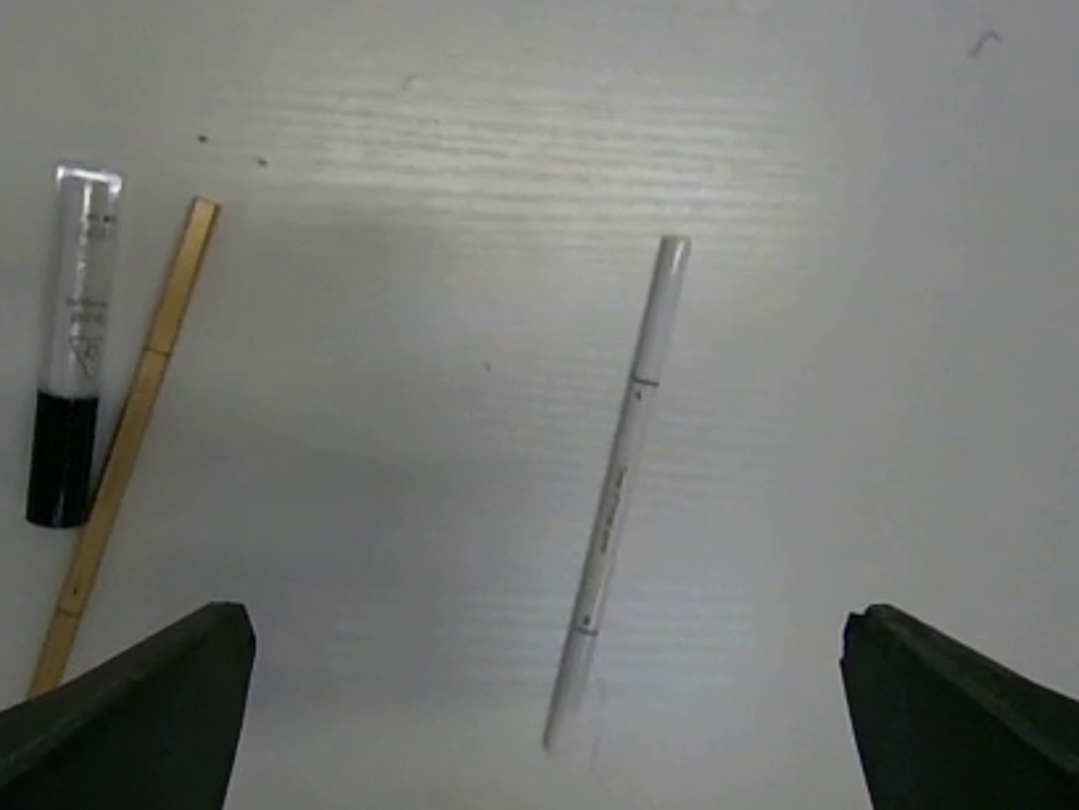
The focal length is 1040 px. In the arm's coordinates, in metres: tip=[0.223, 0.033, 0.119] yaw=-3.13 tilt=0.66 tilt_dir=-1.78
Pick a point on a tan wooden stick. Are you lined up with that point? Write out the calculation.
Tan wooden stick: at (201, 220)
Where the gripper would land if lowered straight down: (463, 442)
Gap right in the picture ~ -0.063 m
Gap up in the picture ~ 0.059 m
Picture right, in the arm's axes = (cos(yaw), sin(yaw)) = (cos(-3.13), sin(-3.13)) = (-1.000, -0.012)
Picture up, in the arm's axes = (-sin(yaw), cos(yaw)) = (0.012, -1.000)
Move = gap right * picture right + gap up * picture up = -0.063 * (-1.000, -0.012) + 0.059 * (0.012, -1.000) = (0.064, -0.058) m
Target = tip + move = (0.223, 0.033) + (0.064, -0.058) = (0.287, -0.025) m
Distance to move = sqrt(0.064**2 + (-0.058)**2) = 0.086 m
Lined up (within 0.02 m)? 0.086 >= 0.02, so no
